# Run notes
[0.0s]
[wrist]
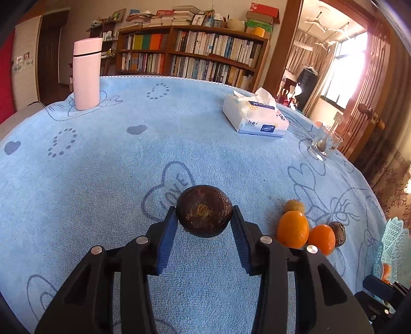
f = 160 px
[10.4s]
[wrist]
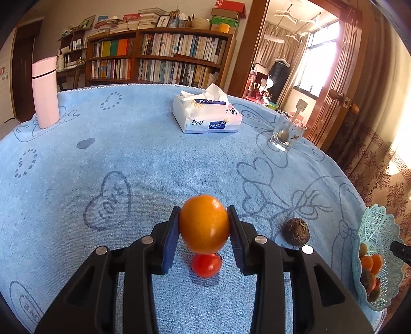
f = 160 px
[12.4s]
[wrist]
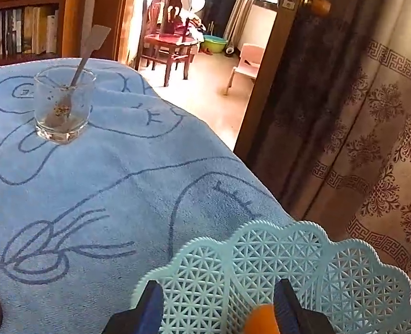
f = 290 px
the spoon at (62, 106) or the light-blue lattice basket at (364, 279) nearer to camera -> light-blue lattice basket
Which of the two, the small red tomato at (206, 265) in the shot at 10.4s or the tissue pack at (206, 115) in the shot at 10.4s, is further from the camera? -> tissue pack
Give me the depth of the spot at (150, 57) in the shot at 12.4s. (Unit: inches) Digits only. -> 106.4
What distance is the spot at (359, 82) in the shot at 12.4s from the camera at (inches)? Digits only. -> 27.0
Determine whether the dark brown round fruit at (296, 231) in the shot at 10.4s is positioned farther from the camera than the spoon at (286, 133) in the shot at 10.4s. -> No.
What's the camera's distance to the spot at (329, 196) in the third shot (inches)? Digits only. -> 33.2
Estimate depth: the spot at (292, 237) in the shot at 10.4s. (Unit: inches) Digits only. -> 6.2
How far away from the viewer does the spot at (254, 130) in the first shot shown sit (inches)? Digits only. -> 11.1
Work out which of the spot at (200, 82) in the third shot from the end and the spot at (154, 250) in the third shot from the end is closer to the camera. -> spot at (154, 250) in the third shot from the end
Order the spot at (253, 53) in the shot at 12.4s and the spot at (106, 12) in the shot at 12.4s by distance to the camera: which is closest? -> spot at (106, 12) in the shot at 12.4s
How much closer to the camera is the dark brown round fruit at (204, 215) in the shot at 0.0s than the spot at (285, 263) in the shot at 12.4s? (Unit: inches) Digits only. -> 3.4
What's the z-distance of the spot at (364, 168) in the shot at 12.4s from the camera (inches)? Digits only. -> 30.0
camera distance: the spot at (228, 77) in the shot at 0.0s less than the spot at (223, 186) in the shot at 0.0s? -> No.
